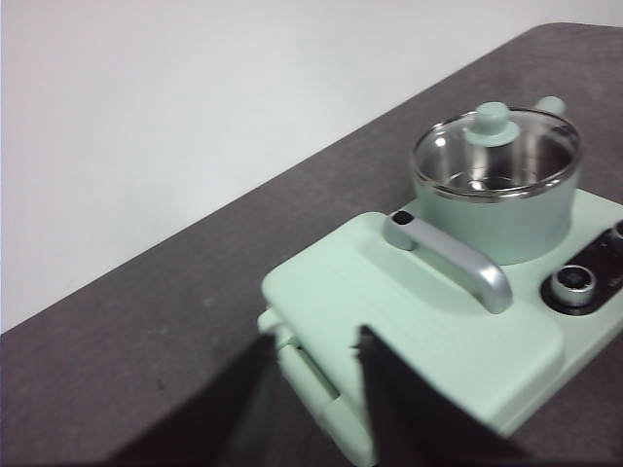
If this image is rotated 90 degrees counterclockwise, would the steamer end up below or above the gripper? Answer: Above.
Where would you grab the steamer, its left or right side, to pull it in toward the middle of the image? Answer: Left.
